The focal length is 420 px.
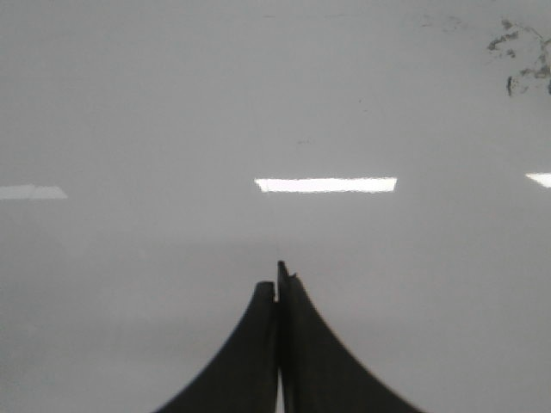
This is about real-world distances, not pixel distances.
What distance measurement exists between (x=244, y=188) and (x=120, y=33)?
0.157 m

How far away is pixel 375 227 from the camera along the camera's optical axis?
0.307m

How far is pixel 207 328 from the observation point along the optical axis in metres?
0.313

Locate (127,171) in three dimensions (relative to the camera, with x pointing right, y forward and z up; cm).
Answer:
(-11.1, 32.5, 1.9)

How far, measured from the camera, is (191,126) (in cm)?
32.3

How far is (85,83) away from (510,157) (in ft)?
1.059

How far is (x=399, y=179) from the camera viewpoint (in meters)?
0.311

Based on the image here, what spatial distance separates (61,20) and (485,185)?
1.134 feet

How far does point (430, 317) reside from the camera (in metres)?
0.300

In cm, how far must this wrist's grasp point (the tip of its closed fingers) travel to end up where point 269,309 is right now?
2.3

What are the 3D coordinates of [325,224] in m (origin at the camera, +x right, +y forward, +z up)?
(0.038, 0.310, -0.020)

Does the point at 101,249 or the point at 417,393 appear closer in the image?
the point at 417,393

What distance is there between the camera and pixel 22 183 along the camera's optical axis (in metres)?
0.332

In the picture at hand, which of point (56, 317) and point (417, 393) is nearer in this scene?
point (417, 393)

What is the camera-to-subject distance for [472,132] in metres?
0.313

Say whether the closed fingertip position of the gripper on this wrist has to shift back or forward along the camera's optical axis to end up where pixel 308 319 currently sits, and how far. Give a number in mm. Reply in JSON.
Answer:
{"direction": "back", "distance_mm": 26}

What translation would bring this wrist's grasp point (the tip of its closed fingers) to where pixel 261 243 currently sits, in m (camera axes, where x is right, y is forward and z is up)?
(-0.011, 0.196, -0.003)

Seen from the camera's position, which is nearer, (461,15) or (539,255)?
(539,255)

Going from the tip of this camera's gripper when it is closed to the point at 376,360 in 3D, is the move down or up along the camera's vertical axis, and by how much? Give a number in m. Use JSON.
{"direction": "down", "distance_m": 0.083}

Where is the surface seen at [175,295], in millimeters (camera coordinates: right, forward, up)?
(-73, 317, -74)

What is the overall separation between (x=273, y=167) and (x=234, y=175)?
0.030 metres

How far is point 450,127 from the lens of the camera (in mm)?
314

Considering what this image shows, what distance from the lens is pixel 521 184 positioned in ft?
1.005

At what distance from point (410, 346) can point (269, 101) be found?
0.204 m

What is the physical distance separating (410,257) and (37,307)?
0.919 feet
